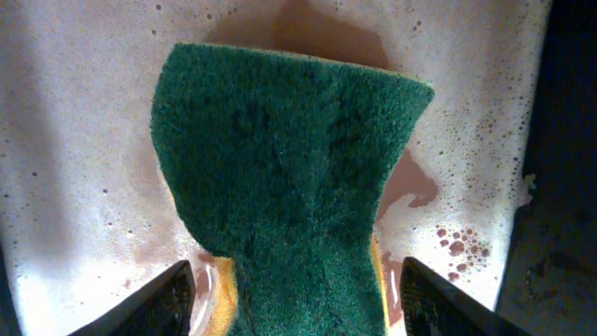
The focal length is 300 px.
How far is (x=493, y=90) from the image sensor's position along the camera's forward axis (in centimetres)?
10.1

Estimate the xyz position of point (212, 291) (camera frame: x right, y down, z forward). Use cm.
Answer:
(-3.1, 4.3, 10.6)

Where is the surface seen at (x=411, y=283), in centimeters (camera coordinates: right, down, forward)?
(3.2, 3.2, 8.5)

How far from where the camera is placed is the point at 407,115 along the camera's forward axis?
0.288 feet

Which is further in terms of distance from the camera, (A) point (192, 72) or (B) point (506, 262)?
(B) point (506, 262)

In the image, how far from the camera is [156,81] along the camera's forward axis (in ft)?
0.290

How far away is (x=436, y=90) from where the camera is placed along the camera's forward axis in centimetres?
9.9

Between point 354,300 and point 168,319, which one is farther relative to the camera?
point 354,300

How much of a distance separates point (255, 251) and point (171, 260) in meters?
0.031

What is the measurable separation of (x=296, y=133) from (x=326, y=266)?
0.142 ft

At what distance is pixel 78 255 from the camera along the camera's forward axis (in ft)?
0.322

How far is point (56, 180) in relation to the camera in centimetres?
9.1

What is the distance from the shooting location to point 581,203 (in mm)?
91

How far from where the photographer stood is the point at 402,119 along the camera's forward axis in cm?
8.8

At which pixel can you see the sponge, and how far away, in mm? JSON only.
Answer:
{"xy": [279, 177], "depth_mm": 88}

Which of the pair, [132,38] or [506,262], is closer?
[132,38]

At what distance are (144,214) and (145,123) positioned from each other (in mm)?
29

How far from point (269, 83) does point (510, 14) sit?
0.081m
